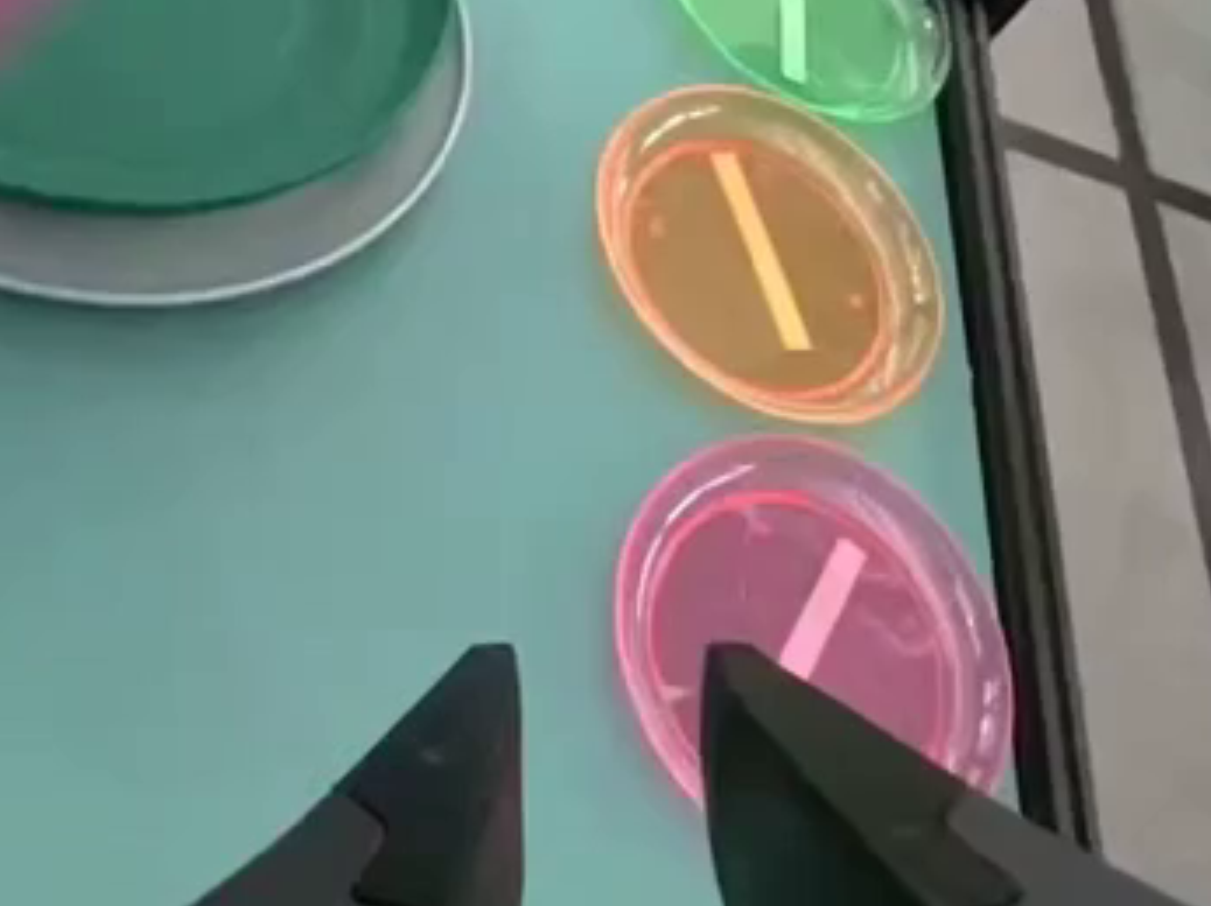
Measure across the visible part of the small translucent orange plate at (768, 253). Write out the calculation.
Physical size ≈ 16.1 cm
Edge pixels: (630, 115), (909, 394)
Size in pixels = √((909 - 630)² + (394 - 115)²) = 395 px
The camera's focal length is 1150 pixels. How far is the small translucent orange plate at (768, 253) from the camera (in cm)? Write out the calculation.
Depth = focal length · physical size / size in pixels = 1150 · 16.1 / 395 = 46.9 cm
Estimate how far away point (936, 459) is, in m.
0.46
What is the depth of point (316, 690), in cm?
33.9
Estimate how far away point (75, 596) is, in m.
0.33
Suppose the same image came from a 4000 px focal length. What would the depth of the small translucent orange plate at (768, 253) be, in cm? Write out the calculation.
Depth = focal length · physical size / size in pixels = 4000 · 16.1 / 395 = 163.0 cm
